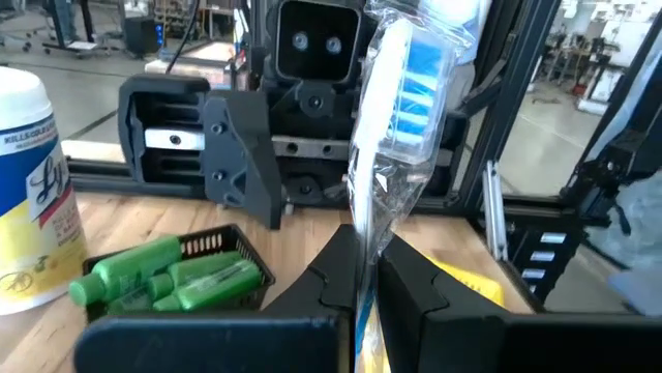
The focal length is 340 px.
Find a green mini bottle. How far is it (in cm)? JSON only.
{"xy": [122, 273], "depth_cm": 29.3}
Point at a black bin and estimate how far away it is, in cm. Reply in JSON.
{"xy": [212, 241], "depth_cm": 39.0}
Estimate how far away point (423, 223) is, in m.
0.56
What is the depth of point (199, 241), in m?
0.38
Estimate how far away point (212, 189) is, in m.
0.18
